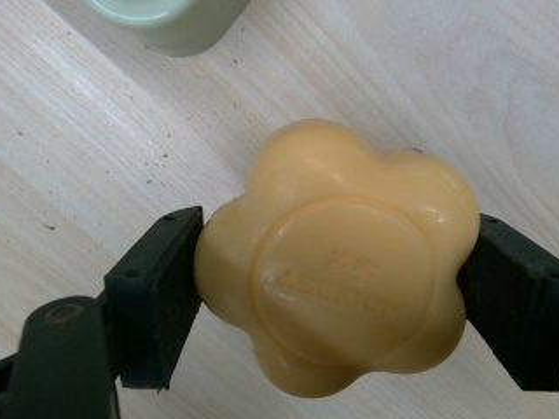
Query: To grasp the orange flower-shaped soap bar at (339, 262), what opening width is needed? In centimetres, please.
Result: Somewhere near 5.8 centimetres.
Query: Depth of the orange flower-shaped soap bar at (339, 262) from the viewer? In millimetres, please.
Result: 73 millimetres, roughly.
